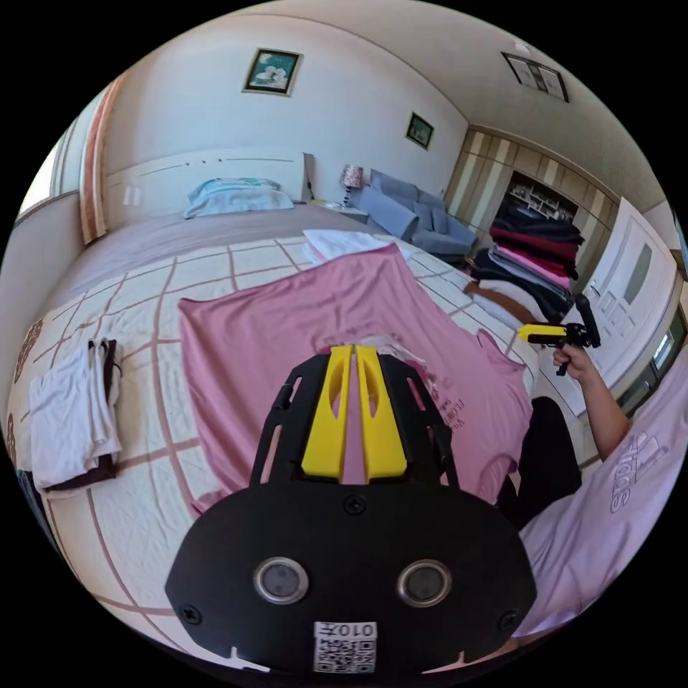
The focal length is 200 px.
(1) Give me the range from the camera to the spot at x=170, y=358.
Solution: Looking through the camera, the spot at x=170, y=358 is about 25.3 cm away.
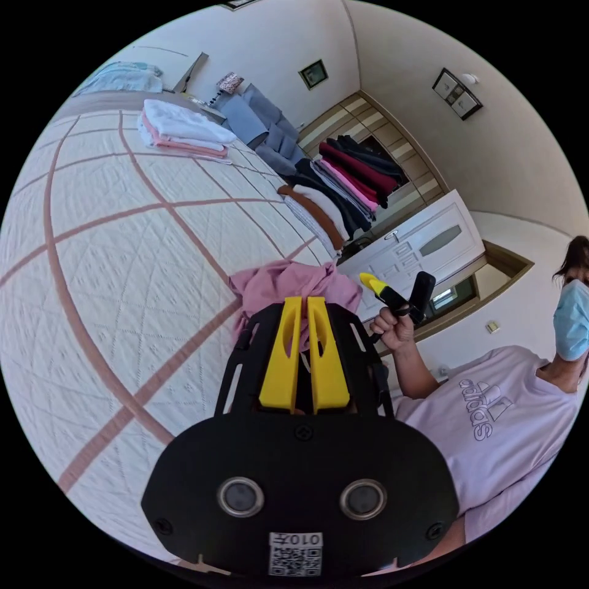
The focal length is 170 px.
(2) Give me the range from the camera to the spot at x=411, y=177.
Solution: Looking through the camera, the spot at x=411, y=177 is about 252.8 cm away.
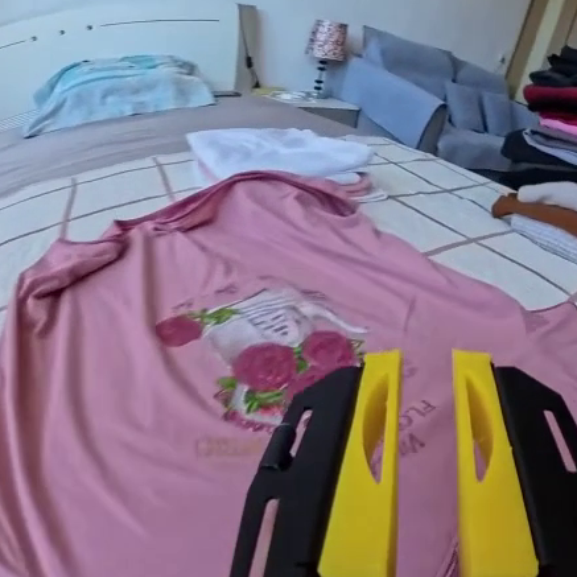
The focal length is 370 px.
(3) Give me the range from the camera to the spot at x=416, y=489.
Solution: Looking through the camera, the spot at x=416, y=489 is about 21.8 cm away.
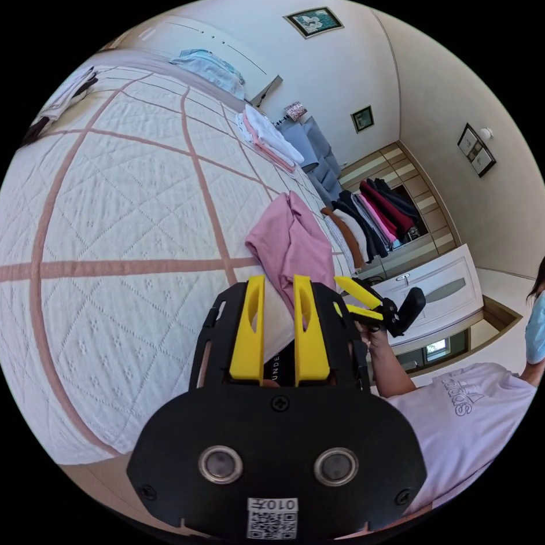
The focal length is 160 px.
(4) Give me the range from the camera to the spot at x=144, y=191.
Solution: Looking through the camera, the spot at x=144, y=191 is about 12.7 cm away.
